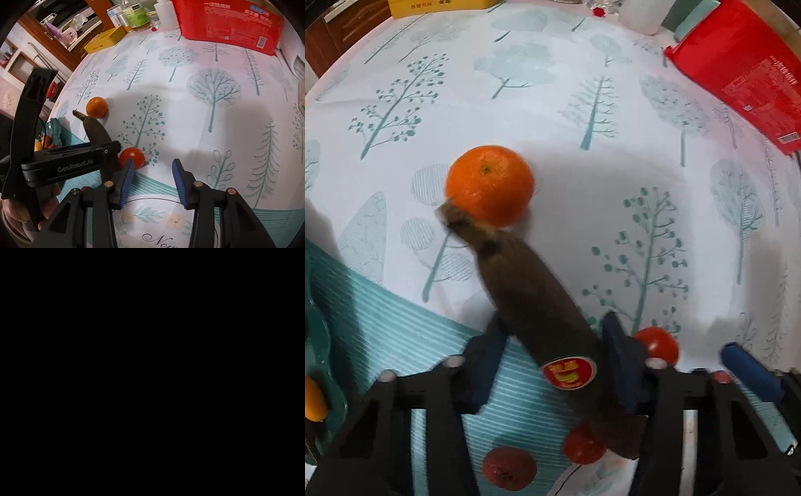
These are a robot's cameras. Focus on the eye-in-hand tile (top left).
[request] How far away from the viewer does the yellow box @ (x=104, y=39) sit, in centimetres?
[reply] Around 30 centimetres
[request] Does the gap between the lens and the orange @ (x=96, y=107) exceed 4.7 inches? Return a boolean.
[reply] True
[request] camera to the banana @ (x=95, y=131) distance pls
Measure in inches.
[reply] Around 6 inches
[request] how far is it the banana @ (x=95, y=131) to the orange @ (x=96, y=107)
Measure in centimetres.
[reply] Around 6 centimetres
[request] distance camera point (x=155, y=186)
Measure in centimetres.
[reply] Around 15 centimetres
